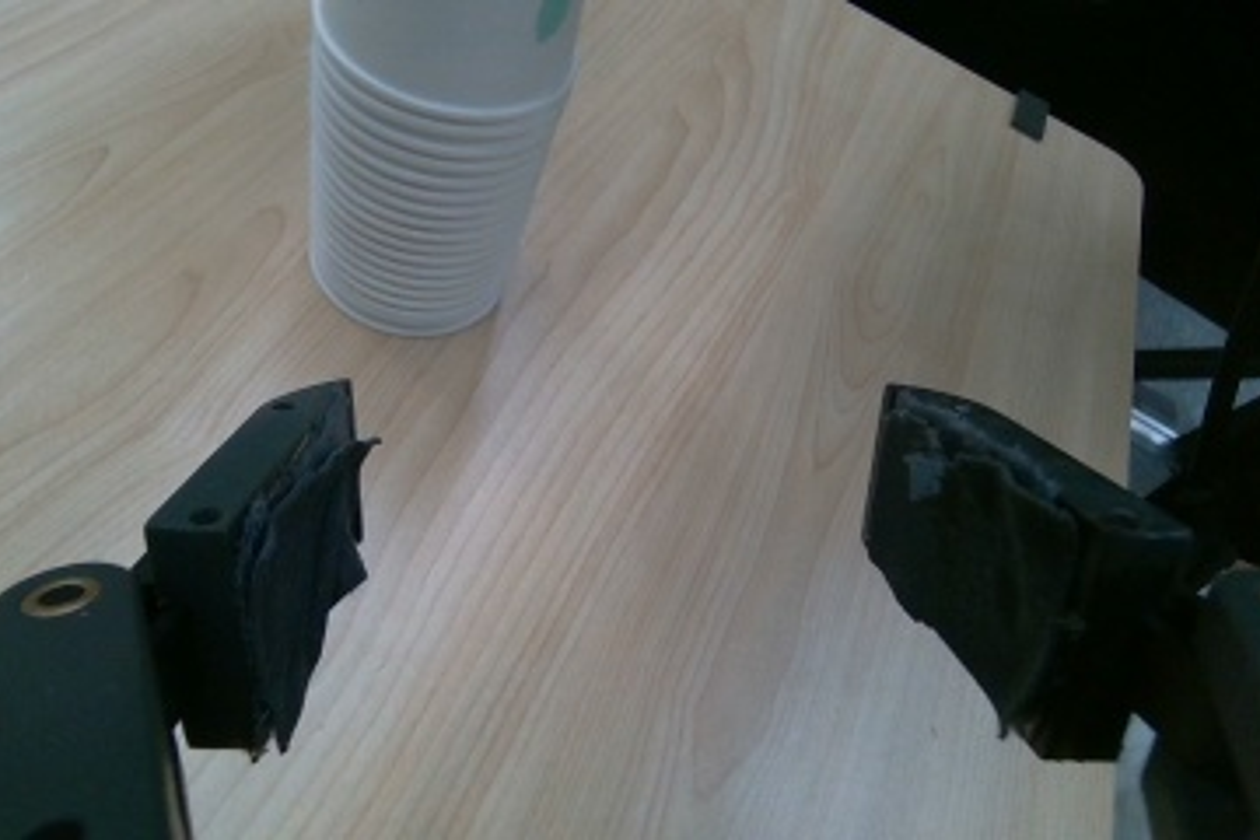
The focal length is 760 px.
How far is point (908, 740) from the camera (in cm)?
23.8
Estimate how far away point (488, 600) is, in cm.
22.7
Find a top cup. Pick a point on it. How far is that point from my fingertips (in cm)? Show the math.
Where the fingertips would meet: at (606, 433), depth: about 11.2 cm
Top cup: at (470, 57), depth: about 18.1 cm
Forward = object depth - fingertip depth = 18.1 - 11.2 = 6.9 cm
Right of the fingertips: about -2.6 cm
Down from the fingertips: about -8.9 cm
Distance = sqrt(forward^2 + right^2 + down^2) = sqrt(6.9^2 + (-2.6)^2 + (-8.9)^2) = 11.6 cm
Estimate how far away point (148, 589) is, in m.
0.072
